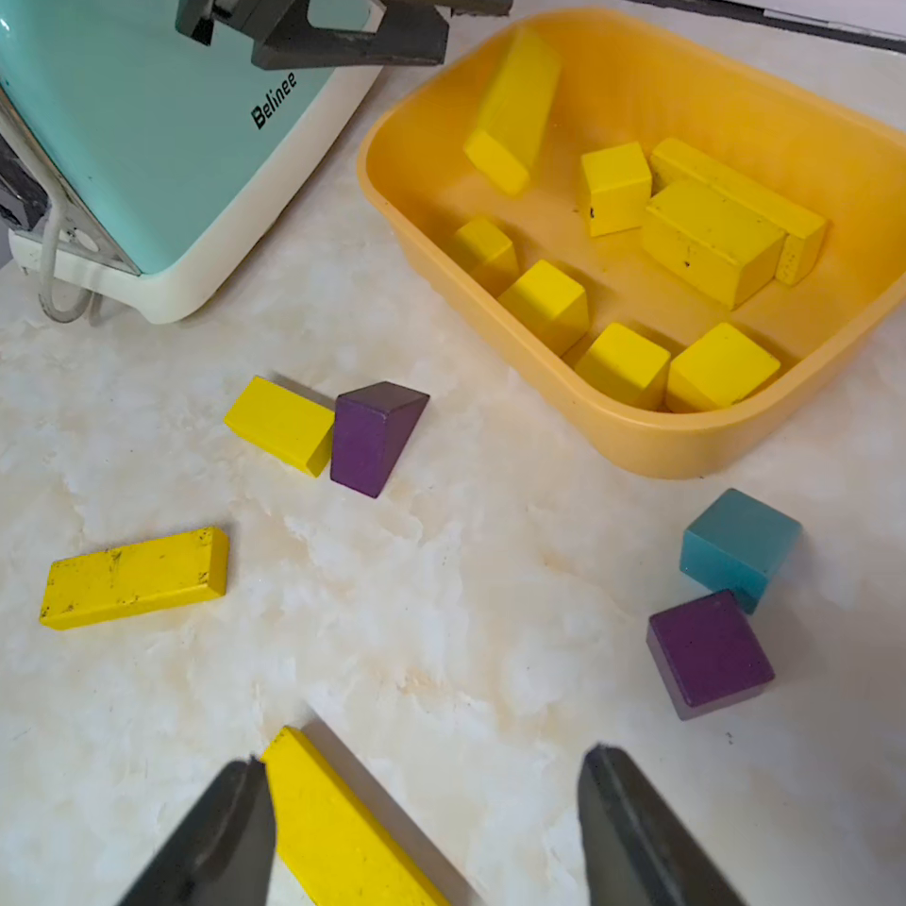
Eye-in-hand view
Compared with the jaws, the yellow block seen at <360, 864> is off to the left.
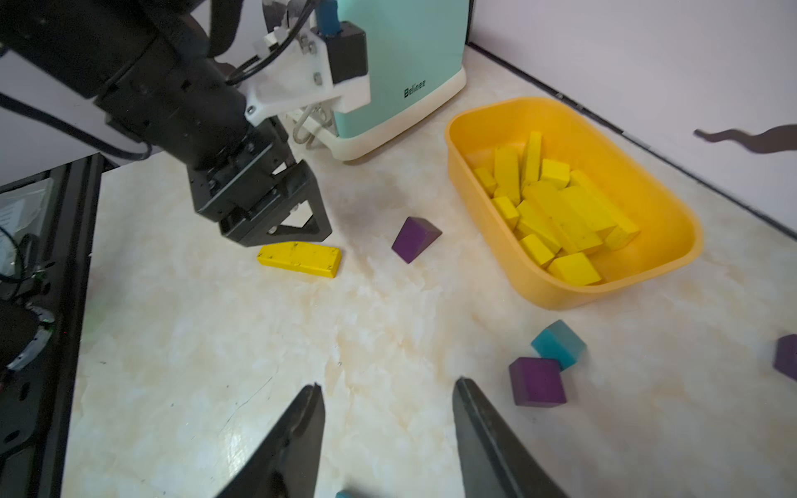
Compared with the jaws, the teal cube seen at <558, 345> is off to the right.
